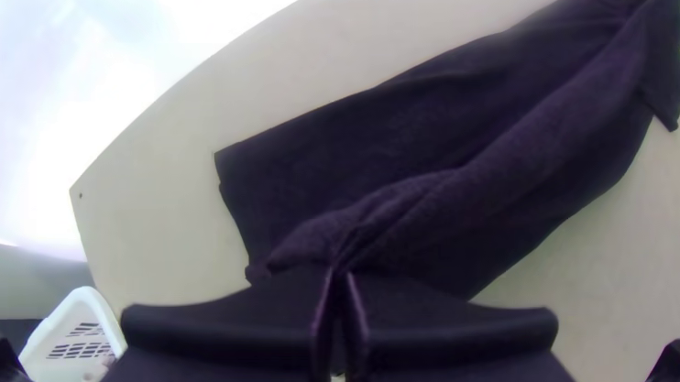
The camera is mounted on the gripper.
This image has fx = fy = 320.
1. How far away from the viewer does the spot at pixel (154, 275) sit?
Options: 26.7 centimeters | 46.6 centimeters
26.7 centimeters
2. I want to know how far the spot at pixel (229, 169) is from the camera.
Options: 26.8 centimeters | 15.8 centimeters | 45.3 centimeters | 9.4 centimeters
26.8 centimeters
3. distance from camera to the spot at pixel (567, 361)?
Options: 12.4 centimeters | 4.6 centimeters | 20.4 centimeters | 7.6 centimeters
20.4 centimeters
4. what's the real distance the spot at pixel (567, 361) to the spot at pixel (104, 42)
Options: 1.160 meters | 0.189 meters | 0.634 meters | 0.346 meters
0.634 meters
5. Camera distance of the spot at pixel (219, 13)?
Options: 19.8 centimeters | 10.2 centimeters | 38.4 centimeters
38.4 centimeters
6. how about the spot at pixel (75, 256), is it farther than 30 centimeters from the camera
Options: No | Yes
Yes
